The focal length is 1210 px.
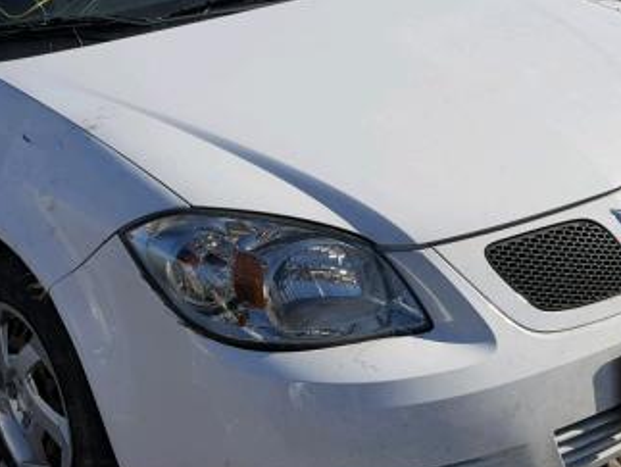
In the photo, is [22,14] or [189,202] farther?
[22,14]

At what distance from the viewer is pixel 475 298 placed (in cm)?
233

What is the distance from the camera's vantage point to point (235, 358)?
7.48 ft

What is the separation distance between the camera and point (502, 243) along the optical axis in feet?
7.84

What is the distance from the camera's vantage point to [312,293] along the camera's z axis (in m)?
2.35

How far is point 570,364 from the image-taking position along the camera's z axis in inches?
92.6

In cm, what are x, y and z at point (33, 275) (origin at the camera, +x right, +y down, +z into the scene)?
(-60, 9, 262)

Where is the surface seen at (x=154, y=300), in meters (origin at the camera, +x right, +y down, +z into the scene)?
(-0.30, 0.13, 2.35)

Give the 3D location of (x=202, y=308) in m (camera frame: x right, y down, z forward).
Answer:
(-0.21, 0.14, 2.34)

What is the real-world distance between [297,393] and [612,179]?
814 millimetres

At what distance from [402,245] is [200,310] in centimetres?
41

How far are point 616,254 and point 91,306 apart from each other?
3.49 feet

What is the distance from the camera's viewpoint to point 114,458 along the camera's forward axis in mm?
2605

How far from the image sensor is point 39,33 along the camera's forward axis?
10.1 ft

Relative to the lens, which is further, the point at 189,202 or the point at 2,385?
the point at 2,385

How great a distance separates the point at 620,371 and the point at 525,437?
0.24 meters

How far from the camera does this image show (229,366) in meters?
2.28

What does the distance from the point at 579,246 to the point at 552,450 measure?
0.40 m

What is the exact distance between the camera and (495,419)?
7.55 feet

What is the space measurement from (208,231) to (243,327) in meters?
0.20
